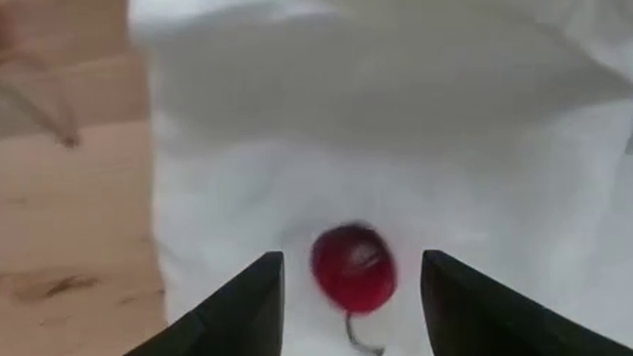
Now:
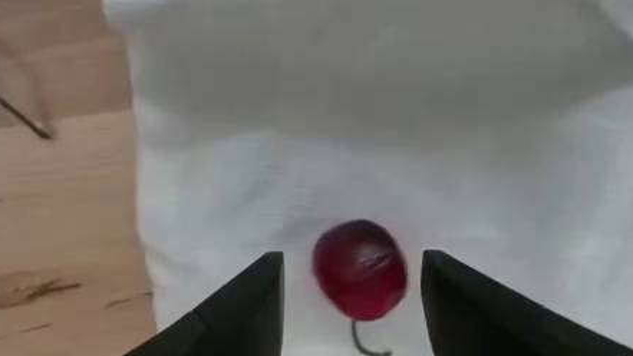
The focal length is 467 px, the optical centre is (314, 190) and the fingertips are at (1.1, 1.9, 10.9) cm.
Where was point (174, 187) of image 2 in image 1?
[186, 190]
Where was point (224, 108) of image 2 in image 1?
[233, 119]
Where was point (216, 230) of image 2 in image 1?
[222, 230]
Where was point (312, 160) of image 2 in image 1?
[310, 166]
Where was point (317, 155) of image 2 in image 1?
[316, 162]
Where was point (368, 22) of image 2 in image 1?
[360, 46]
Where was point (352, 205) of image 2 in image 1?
[347, 208]
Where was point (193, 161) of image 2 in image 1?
[204, 167]
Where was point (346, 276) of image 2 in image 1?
[341, 273]
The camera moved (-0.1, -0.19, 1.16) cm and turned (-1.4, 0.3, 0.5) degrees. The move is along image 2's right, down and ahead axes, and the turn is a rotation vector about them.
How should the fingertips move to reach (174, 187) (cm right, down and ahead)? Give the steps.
Same point in image 1: (186, 190)
Lens distortion: small
Corrected for the turn = (186, 190) rotated by (1.4, -0.3, -0.5) degrees = (183, 180)
Parallax in x = 183 - 174 = 9 px, too small to triangulate
Depth by eye ≈ 11.5 cm
Right of the camera = (x - centre x) × depth / focal length = (174 - 314) × 11.5 / 467 = -3.4 cm
Down from the camera = (y - centre y) × depth / focal length = (187 - 190) × 11.5 / 467 = -0.1 cm
From the fingertips = (right, down, depth) - fingertips = (-3.4, -0.1, 11.5) - (1.1, 1.9, 10.9) = (-4.5, -2.0, 0.6) cm
Between the fingers? maybe
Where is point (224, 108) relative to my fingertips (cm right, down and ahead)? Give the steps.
Same point in image 1: (233, 119)
Lens distortion: small
Corrected for the turn = (233, 119) rotated by (1.4, -0.3, -0.5) degrees = (229, 108)
Parallax in x = 229 - 224 = 5 px, too small to triangulate
Depth by eye ≈ 10.5 cm
Right of the camera = (x - centre x) × depth / focal length = (224 - 314) × 10.5 / 467 = -2.0 cm
Down from the camera = (y - centre y) × depth / focal length = (108 - 190) × 10.5 / 467 = -1.8 cm
From the fingertips = (right, down, depth) - fingertips = (-2.0, -1.8, 10.5) - (1.1, 1.9, 10.9) = (-3.1, -3.7, -0.4) cm
Between the fingers? no
